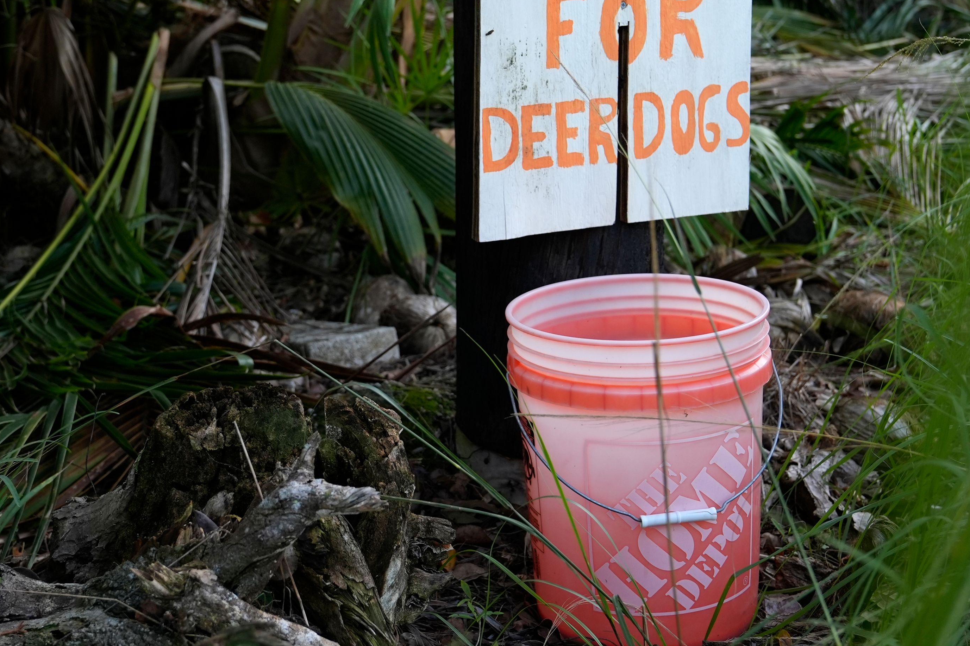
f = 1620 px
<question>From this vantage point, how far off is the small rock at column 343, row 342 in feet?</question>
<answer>8 ft</answer>
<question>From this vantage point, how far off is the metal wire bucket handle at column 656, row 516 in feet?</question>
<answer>6 ft</answer>
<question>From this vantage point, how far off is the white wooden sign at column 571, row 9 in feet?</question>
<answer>6 ft</answer>
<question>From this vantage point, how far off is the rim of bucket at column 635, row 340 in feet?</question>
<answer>6 ft</answer>
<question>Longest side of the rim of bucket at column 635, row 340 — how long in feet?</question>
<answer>1 ft</answer>
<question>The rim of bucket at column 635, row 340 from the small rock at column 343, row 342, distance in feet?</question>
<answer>2 ft</answer>
